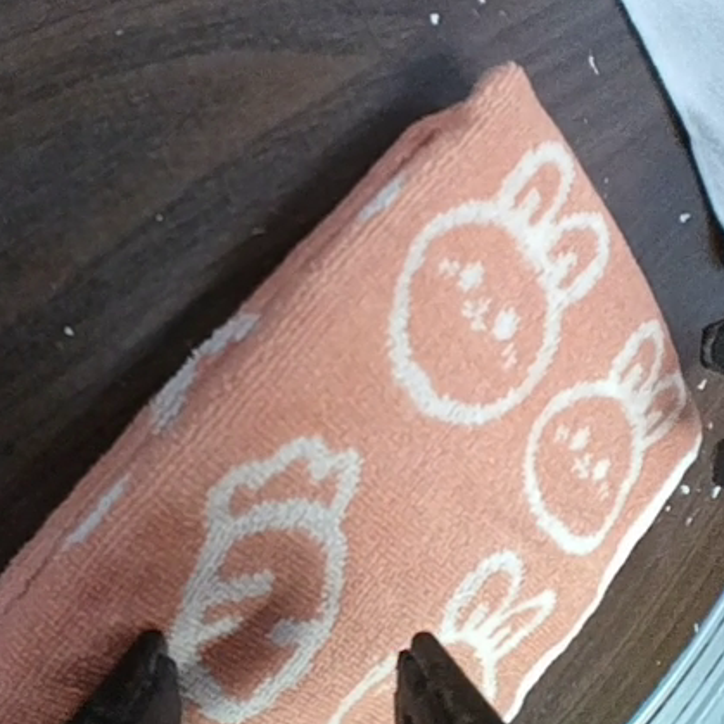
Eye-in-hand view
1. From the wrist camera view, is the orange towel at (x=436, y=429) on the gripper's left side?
no
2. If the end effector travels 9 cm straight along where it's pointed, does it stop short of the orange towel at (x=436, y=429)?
no
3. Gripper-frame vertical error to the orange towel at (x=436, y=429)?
2.5 cm up
